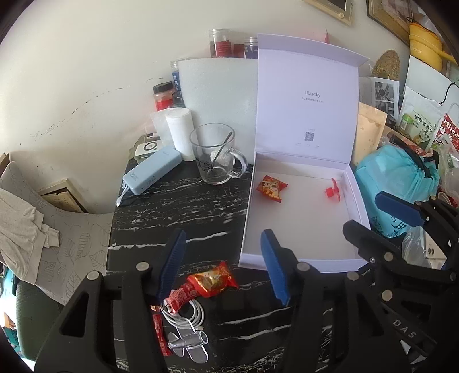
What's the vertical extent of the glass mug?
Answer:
I'd say 110 mm.
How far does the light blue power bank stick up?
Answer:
It's 30 mm tall.
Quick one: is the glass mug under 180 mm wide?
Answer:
yes
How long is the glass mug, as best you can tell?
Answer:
129 mm.
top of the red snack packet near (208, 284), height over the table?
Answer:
Its top is 37 mm up.
